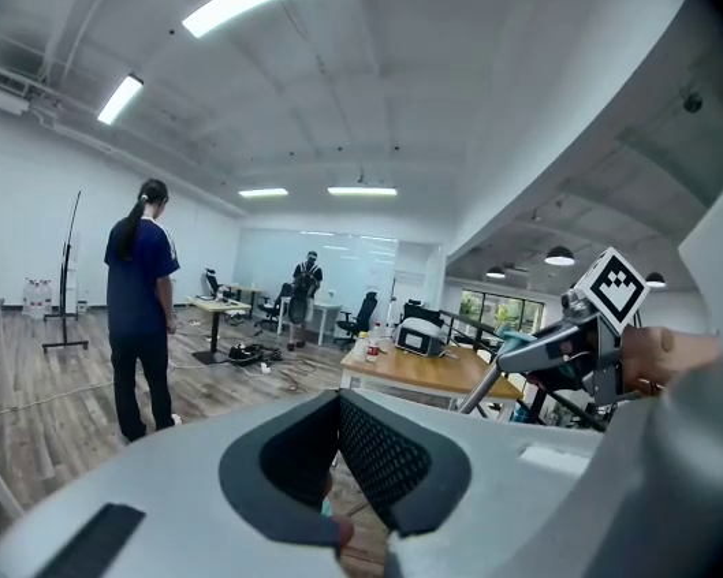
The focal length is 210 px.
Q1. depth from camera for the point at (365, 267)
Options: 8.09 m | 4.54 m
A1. 4.54 m

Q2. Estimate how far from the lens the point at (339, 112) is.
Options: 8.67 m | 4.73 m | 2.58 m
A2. 2.58 m

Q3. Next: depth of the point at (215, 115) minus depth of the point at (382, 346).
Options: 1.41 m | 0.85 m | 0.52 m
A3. 0.85 m

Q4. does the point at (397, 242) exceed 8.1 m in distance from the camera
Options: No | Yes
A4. No

